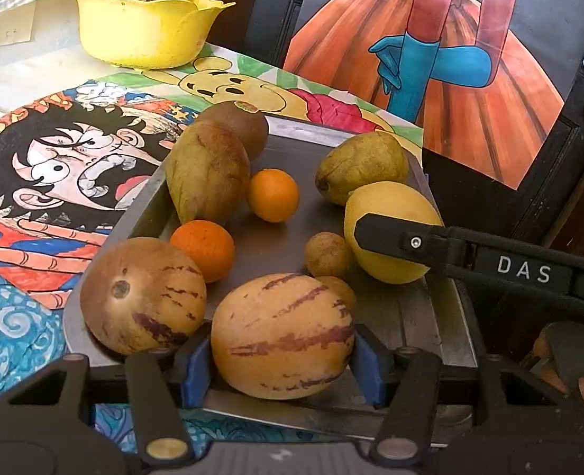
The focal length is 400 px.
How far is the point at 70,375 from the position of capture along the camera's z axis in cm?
7.9

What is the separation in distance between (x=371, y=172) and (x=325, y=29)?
0.589 metres

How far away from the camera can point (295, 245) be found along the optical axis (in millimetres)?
240

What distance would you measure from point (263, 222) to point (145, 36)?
11.64 inches

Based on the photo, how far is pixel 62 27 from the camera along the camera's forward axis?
42.7 cm

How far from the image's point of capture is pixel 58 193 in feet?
0.713

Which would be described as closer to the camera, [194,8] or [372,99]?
[194,8]

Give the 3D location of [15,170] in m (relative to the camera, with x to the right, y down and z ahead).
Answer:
(-0.191, -0.047, 0.220)

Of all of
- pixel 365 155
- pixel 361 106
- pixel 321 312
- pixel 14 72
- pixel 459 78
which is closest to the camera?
pixel 321 312

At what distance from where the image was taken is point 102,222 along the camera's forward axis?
21.0 cm

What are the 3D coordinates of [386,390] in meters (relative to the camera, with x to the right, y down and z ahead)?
(0.026, 0.041, 0.098)

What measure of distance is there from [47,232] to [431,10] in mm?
755

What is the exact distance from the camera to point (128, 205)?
230mm

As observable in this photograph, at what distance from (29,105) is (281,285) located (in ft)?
1.059

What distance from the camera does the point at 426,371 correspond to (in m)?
0.087

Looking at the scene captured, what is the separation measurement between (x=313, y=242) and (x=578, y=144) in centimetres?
83.2

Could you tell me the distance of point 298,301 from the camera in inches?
4.78

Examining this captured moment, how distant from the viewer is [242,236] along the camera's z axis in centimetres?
23.3

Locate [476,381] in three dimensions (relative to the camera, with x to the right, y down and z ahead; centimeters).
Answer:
(4.7, 3.6, 8.6)

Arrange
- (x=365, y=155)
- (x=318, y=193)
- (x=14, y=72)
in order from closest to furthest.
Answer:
(x=365, y=155) → (x=318, y=193) → (x=14, y=72)

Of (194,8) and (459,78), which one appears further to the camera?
(459,78)

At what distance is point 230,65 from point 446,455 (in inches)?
22.28

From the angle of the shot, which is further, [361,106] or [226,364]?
[361,106]
